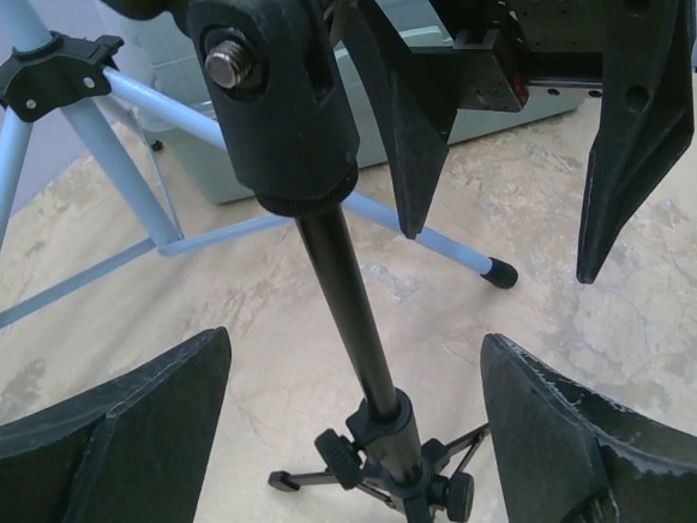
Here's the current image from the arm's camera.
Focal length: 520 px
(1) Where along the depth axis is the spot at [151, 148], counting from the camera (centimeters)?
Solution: 60.7 cm
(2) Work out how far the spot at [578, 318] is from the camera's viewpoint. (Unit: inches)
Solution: 14.5 in
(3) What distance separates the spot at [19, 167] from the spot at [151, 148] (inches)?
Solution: 12.6 in
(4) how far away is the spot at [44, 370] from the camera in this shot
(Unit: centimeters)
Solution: 43.6 cm
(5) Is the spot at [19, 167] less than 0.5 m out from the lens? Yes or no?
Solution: yes
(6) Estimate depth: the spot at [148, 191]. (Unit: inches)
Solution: 14.5 in
